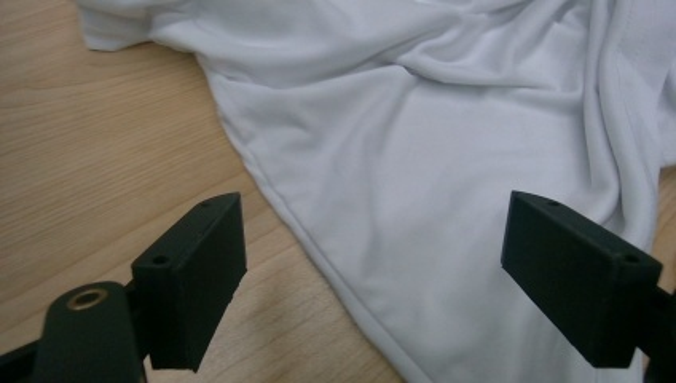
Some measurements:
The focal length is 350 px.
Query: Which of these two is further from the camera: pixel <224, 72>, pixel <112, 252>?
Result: Pixel <224, 72> is farther.
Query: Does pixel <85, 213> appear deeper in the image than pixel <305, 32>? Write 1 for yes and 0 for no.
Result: 0
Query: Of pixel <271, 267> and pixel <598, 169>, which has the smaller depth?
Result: Pixel <271, 267> is the nearer one.
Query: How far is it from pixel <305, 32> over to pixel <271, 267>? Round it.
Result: Around 12 cm.
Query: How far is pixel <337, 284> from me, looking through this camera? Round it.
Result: Around 12 cm.
